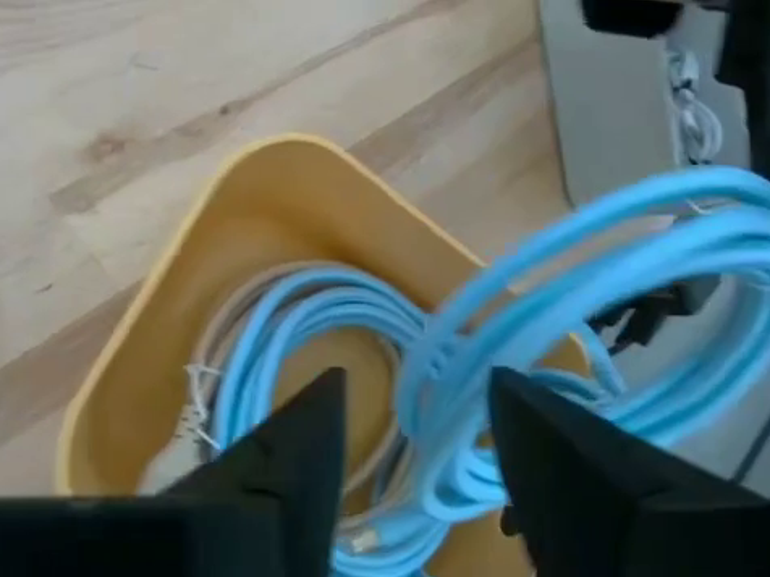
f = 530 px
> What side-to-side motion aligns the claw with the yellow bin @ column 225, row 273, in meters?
0.073 meters to the left, approximately.
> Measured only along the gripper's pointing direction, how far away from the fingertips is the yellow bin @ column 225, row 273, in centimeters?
Roughly 12.5 centimeters.
